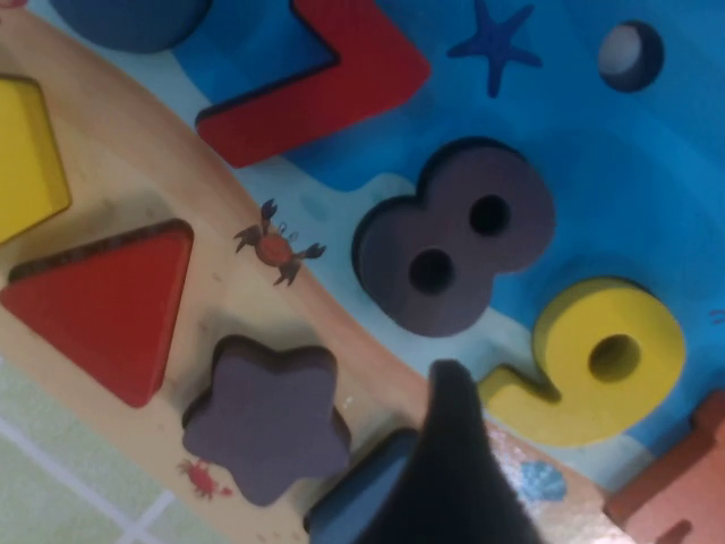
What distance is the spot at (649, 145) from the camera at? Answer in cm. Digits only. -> 13.4
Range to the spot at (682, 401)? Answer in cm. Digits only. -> 14.7
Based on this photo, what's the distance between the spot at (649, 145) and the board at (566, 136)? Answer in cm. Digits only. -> 1.6
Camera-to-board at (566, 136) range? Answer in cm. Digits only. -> 13.3
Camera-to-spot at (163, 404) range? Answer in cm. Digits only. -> 14.5
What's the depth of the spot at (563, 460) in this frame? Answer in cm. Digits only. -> 15.0
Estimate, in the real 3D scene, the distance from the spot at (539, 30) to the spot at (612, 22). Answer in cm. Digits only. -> 1.4
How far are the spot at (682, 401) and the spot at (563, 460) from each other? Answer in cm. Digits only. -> 2.8
